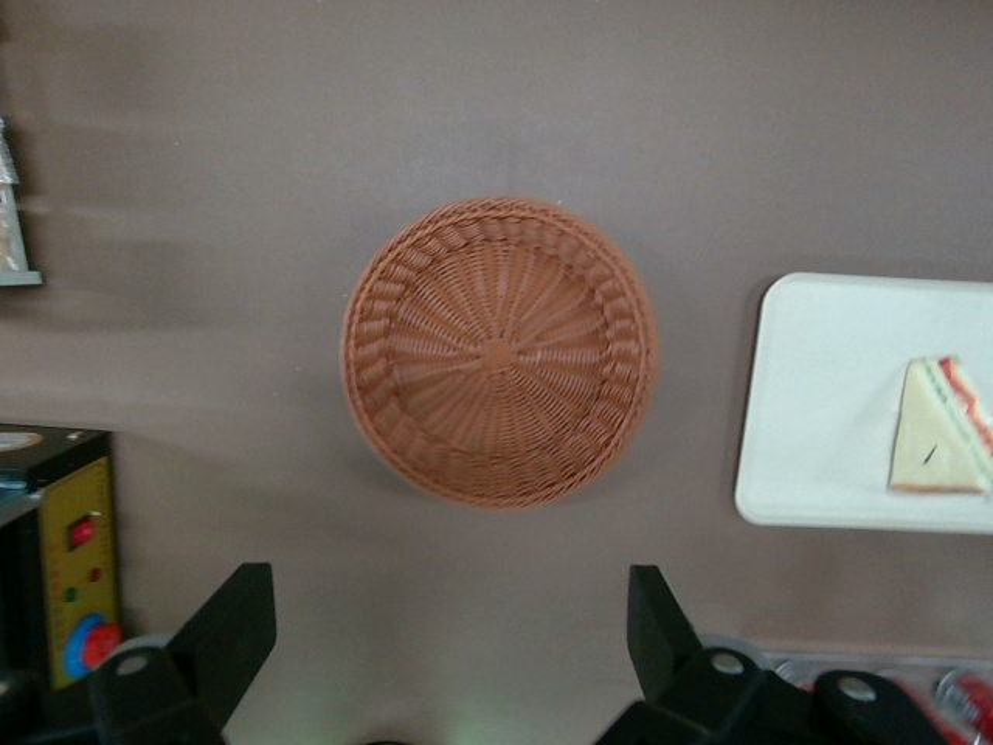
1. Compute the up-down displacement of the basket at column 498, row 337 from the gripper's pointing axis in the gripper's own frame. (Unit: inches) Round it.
up by 1 in
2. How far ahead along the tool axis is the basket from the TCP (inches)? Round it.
approximately 17 in
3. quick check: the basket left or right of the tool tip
right
